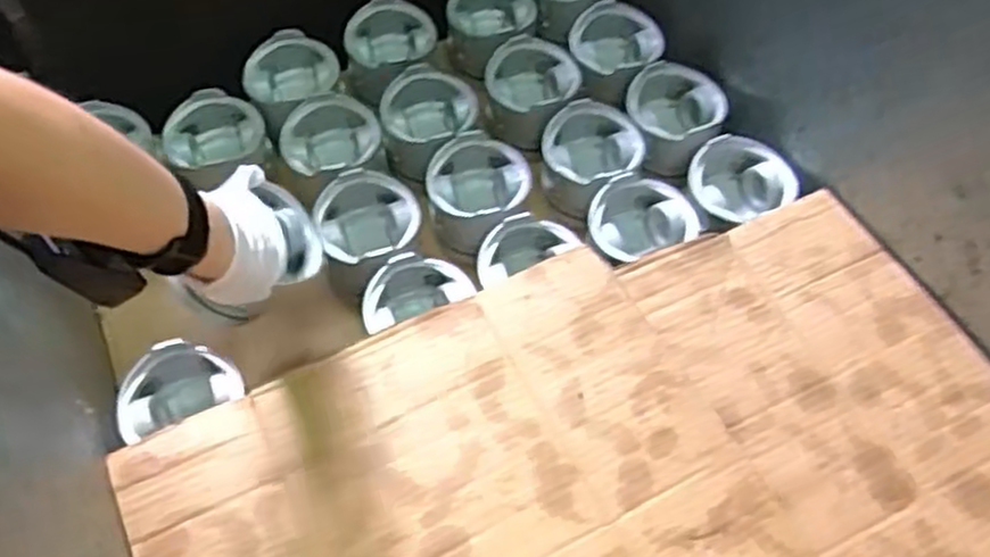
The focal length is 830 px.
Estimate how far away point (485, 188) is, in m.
0.82
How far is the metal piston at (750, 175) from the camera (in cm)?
83.9
